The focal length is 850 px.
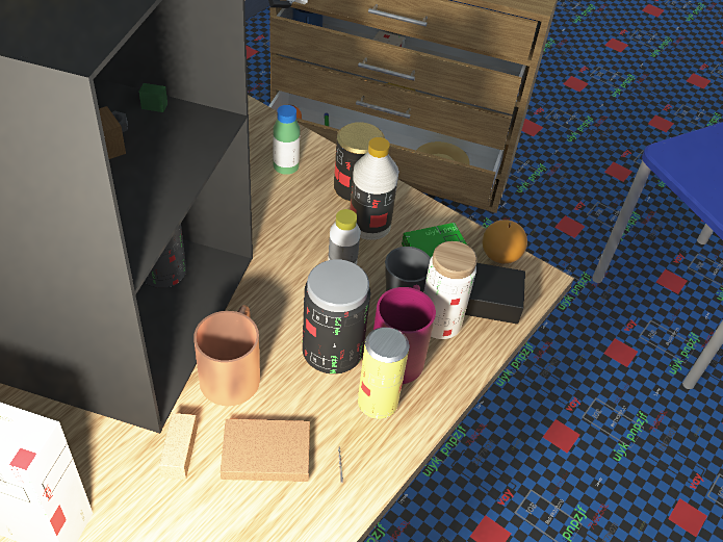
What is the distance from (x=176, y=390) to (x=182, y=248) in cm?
20.7

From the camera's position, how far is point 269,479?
1.023 meters

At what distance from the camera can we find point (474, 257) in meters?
1.102

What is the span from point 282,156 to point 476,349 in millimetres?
449

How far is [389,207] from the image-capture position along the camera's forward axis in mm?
1271

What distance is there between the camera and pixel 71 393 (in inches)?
41.39

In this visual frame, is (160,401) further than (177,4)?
Yes

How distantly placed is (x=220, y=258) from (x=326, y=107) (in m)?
1.341

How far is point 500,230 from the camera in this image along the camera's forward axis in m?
1.258

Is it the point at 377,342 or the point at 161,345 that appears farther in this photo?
the point at 161,345

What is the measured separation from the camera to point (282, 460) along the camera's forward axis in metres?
1.024

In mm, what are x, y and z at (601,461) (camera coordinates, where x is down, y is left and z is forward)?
(443, -559, 1982)

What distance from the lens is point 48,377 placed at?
1037 mm

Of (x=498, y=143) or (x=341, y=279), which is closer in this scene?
(x=341, y=279)

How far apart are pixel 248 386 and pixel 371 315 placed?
8.79 inches

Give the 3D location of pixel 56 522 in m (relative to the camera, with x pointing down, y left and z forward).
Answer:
(0.267, 0.323, 0.889)

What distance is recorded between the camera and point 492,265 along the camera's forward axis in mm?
1240
